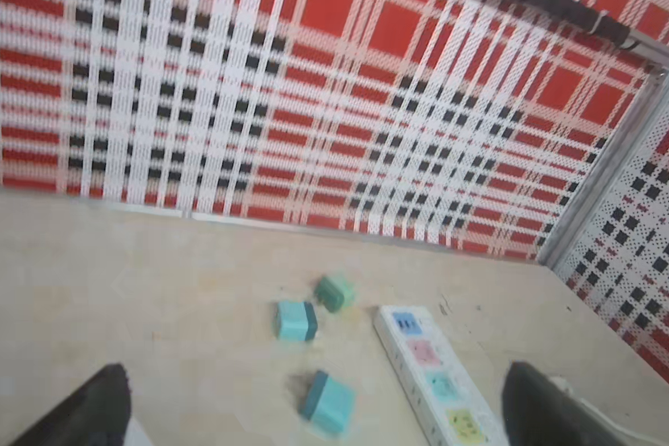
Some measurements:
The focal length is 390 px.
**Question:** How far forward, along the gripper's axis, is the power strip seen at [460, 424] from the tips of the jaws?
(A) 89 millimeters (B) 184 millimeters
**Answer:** B

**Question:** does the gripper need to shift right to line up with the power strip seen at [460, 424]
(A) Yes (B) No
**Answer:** A

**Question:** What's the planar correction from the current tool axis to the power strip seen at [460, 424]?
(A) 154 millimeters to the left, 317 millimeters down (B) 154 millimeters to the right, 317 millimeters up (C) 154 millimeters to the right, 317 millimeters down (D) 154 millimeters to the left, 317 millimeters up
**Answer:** C

